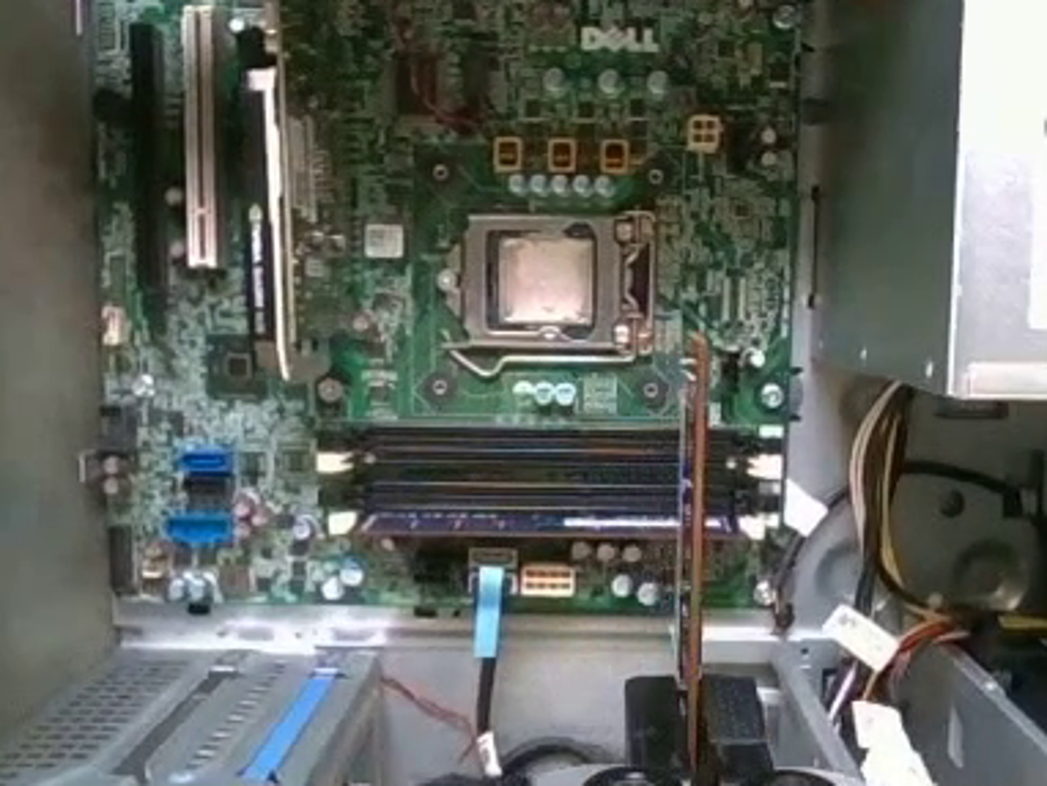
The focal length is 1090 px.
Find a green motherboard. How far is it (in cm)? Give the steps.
Pixel: (472, 195)
Opposite edges: (98, 229), (794, 245)
Apparent size = √((794 − 98)² + (245 − 229)²) = 696 px
Actual size ≈ 24.4 cm
Depth = focal length × actual size / apparent size = 1090 × 24.4 / 696 = 38.2 cm
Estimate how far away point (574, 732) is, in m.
0.42
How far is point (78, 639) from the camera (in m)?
0.37
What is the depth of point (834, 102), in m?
0.37
